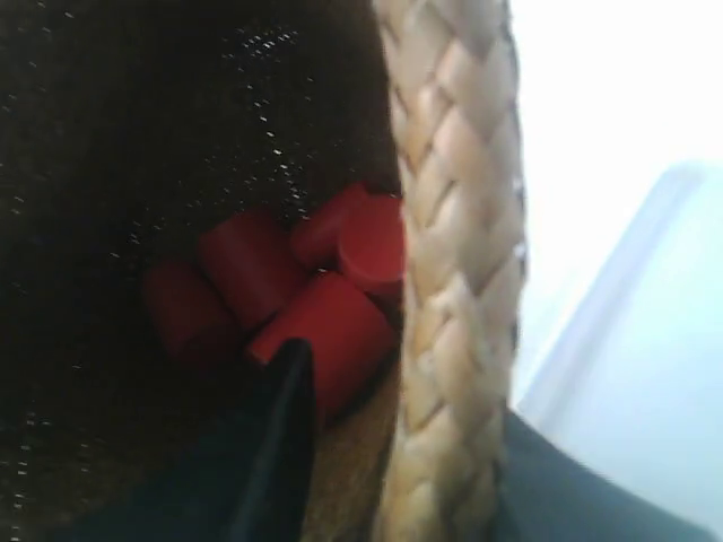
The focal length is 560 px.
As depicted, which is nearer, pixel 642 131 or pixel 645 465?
pixel 645 465

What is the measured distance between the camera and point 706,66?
0.47 metres

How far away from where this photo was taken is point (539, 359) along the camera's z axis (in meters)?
0.39

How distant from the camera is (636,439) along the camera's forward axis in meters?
0.36

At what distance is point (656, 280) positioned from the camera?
403 millimetres

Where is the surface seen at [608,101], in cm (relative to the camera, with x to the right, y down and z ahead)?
(21.0, -12.3, 47.4)

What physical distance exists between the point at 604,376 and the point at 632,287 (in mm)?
70

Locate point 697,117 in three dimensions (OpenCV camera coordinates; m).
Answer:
(0.272, -0.104, 0.452)

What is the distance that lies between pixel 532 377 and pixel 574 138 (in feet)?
0.68

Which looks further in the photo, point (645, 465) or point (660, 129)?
point (660, 129)

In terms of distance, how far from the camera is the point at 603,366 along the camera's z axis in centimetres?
38.3

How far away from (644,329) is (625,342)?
0.055ft

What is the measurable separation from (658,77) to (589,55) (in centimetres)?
5.9

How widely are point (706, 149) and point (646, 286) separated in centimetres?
12.8

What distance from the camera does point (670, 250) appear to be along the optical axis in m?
0.41

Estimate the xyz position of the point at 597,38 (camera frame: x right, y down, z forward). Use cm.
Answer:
(20.1, -17.6, 47.5)

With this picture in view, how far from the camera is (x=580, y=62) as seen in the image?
0.48m

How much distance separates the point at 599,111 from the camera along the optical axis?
0.47m

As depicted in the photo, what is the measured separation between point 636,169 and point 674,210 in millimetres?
44

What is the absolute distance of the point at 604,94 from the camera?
18.78 inches
